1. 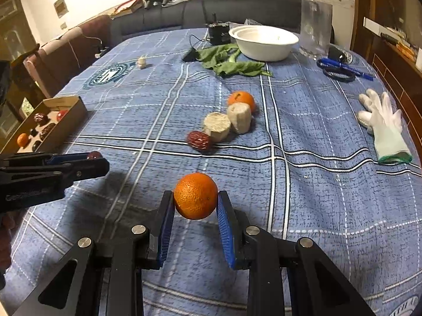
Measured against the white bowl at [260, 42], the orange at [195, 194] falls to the left in the image.
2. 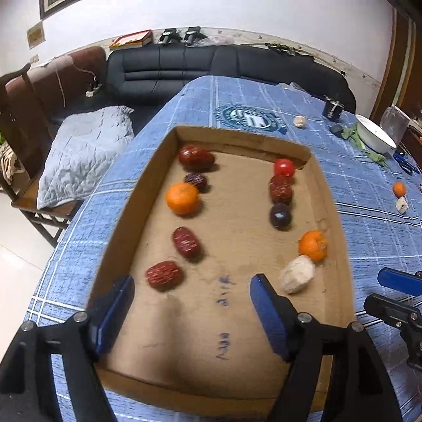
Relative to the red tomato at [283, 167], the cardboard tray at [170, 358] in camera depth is closer.
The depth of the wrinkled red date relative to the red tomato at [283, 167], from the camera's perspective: closer.
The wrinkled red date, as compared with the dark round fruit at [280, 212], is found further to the left in the image.
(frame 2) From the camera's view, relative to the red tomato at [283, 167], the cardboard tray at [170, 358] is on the left.
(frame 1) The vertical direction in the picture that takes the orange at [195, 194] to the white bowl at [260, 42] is up.
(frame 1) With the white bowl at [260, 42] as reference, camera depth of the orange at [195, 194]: closer.
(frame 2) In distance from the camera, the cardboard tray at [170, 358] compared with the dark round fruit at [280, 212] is closer.
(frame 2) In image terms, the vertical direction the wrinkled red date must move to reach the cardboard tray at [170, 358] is down.
